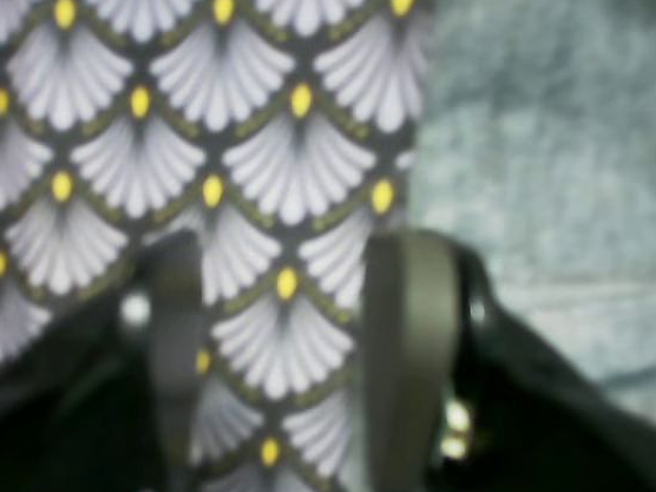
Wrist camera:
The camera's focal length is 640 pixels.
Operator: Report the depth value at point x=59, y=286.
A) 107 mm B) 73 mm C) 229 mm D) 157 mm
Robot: D) 157 mm
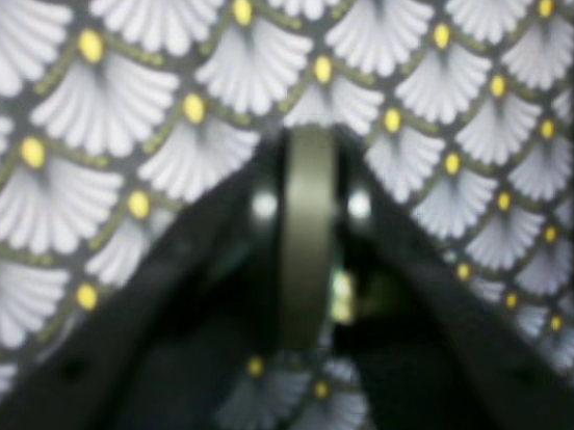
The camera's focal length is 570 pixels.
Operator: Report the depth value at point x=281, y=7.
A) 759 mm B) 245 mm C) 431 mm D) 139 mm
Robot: D) 139 mm
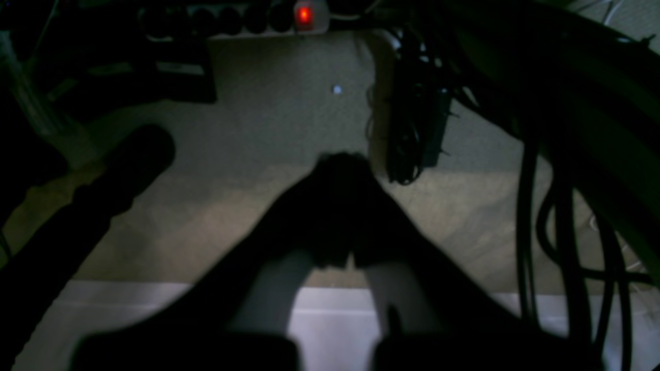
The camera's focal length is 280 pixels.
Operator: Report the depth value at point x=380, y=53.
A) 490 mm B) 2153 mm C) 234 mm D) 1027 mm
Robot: A) 490 mm
